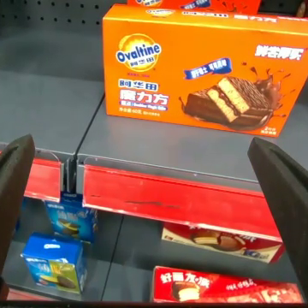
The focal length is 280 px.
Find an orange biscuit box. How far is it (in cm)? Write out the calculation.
Pixel: (210, 63)
Edge pixels: (105, 63), (306, 78)
Span in the image = √((306 - 105)² + (78 - 63)²) = 202 px
Physical span ≈ 17.2 cm
Distance from the camera = focal length · physical span / span in the image = 280 · 17.2 / 202 = 23.8 cm
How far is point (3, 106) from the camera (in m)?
0.313
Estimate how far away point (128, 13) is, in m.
0.236
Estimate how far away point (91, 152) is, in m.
0.255
